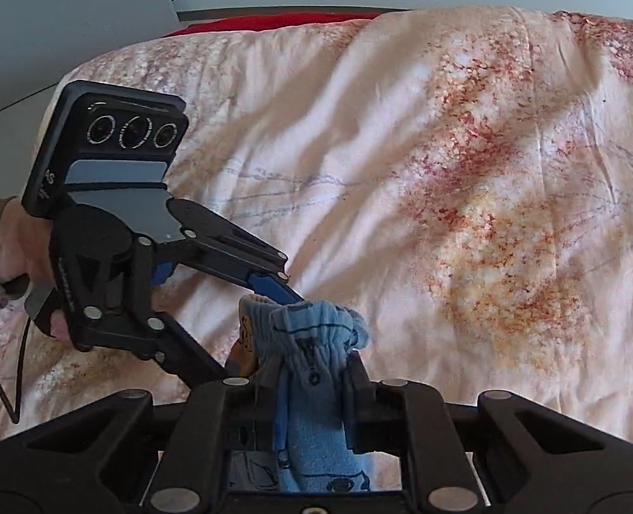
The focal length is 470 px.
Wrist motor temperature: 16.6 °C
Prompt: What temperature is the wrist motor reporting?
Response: 16.6 °C

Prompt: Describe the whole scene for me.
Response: A pale, wrinkled spread with mottled red, pink and orange patterning covers most of the view. Dark gripper jaws at the bottom hold a blue patterned cloth, while a second gripper, held by a hand on the left and carrying a device with three round lenses, reaches toward it. A strip of red fabric shows along the top edge.

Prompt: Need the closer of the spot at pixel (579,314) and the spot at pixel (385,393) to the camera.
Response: The spot at pixel (385,393).

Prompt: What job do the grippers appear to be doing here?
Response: They seem to be handling or folding a small blue piece of fabric over a bed.

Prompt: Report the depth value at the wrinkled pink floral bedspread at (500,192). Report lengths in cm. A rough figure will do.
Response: 32 centimeters.

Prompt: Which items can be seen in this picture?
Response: A patterned bedspread, a blue patterned cloth, dark gripper jaws, a second hand-held gripper with a camera-like device on it, part of a hand, a cable and a bit of red fabric.

